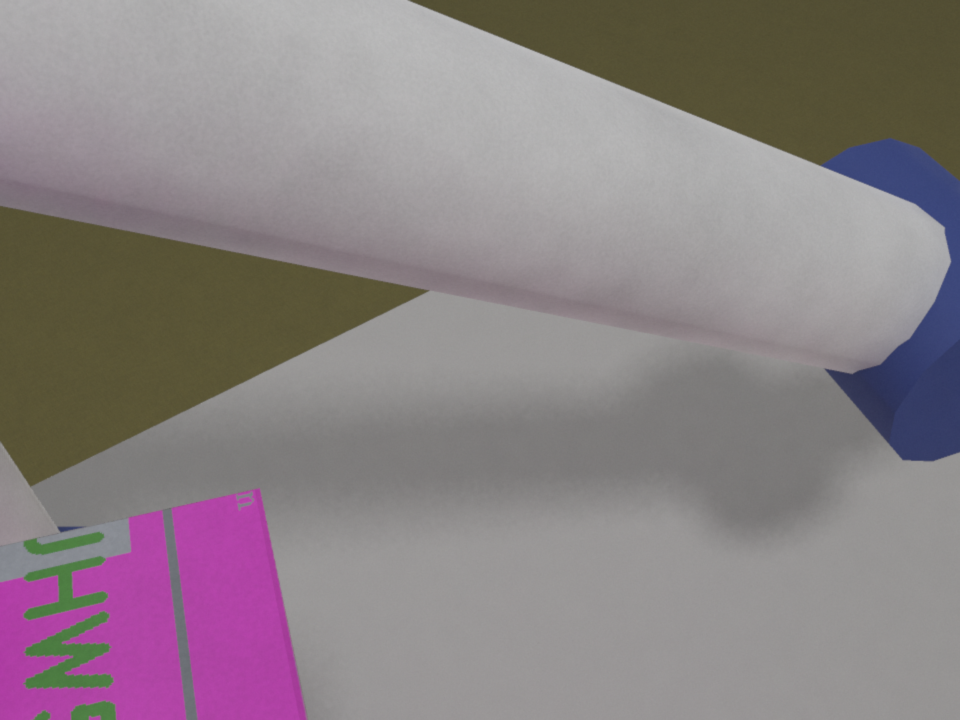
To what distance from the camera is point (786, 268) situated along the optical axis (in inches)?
10.07

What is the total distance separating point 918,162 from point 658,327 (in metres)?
0.136

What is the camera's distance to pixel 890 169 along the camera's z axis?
1.082ft

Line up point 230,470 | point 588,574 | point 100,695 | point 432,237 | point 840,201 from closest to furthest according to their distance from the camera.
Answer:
point 100,695 < point 432,237 < point 840,201 < point 588,574 < point 230,470

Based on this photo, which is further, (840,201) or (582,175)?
(840,201)

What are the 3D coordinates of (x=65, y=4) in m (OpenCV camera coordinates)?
(-0.061, -0.052, 0.148)

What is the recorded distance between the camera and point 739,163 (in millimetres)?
246

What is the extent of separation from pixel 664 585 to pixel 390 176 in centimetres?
34.9

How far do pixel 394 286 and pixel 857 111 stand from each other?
47.06 inches

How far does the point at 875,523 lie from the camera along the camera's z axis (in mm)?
516

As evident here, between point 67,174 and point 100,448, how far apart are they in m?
1.502

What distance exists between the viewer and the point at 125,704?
0.419ft

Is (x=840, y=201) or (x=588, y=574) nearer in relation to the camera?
(x=840, y=201)

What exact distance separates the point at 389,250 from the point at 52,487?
0.387 m

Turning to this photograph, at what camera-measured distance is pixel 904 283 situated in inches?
11.28

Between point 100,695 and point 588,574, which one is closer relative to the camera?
point 100,695

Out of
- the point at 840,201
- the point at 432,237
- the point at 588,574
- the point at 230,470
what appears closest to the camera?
the point at 432,237

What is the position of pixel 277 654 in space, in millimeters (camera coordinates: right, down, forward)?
(-27, 39, 133)

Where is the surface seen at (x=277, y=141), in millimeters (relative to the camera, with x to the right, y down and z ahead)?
(-34, -37, 172)

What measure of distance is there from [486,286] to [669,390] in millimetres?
374

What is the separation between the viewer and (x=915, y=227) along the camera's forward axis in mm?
295

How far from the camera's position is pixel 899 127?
7.421 ft

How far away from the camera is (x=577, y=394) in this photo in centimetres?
57.3
